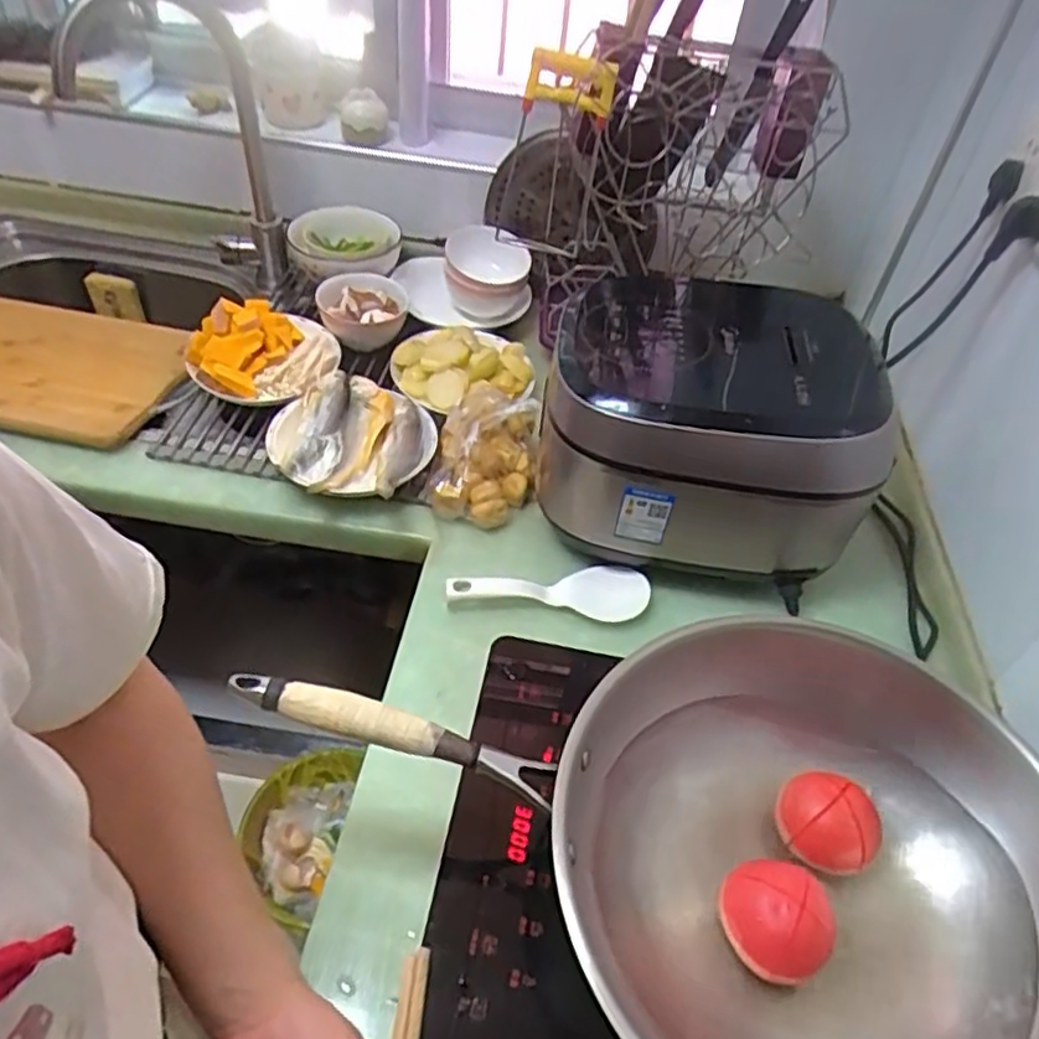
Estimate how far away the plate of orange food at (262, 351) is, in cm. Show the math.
Edges: (184, 351), (341, 351)
True size parallel to the image plane ≈ 19.0 cm
Apparent size = 341 − 184 = 157 px
Focal length ≈ 770 px
Distance = focal length × true size ÷ apparent size = 770 × 19.0 ÷ 157 = 93.2 cm
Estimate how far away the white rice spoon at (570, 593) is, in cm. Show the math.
Edges: (445, 594), (651, 594)
True size parallel to the image plane ≈ 20.1 cm
Apparent size = 651 − 445 = 206 px
Distance = focal length × true size ÷ apparent size = 770 × 20.1 ÷ 206 = 75.1 cm
